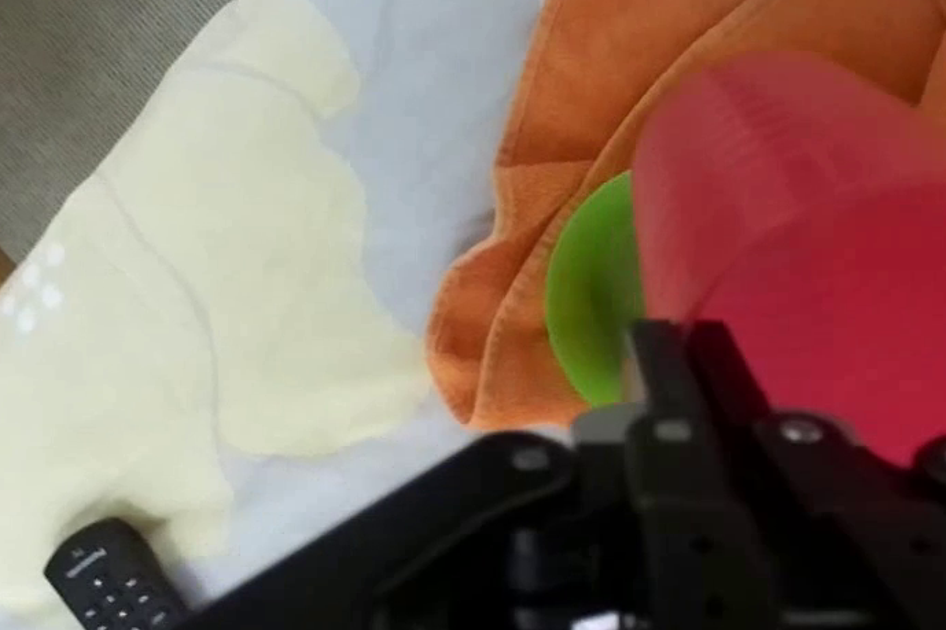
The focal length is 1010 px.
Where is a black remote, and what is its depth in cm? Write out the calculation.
Location: (106, 574)
Edge pixels: (74, 614), (156, 558)
Size in the image = sqrt((156 - 74)**2 + (614 - 558)**2) = 99 px
Physical size ~ 5.0 cm
Distance from the camera = focal length * physical size / size in the image = 1010 * 5.0 / 99 = 51.0 cm
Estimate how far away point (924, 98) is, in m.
0.414
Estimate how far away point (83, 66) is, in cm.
125.6
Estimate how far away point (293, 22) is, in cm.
48.4
